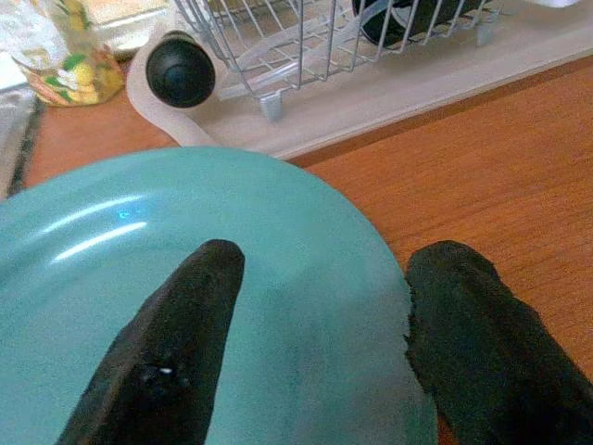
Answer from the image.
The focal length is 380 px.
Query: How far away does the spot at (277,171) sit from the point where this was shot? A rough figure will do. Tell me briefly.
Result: It's roughly 174 millimetres from the lens.
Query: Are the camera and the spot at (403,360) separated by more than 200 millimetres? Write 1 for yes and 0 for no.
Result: 0
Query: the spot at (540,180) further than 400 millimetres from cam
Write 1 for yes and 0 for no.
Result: 0
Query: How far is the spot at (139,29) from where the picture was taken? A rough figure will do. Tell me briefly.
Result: About 410 millimetres from the camera.
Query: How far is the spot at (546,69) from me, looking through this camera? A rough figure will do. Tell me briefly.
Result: Roughly 255 millimetres from the viewpoint.
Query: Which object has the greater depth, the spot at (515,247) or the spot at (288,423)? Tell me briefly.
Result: The farther one is the spot at (515,247).
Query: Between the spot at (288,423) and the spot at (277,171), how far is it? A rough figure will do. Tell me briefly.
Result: I get 104 millimetres.
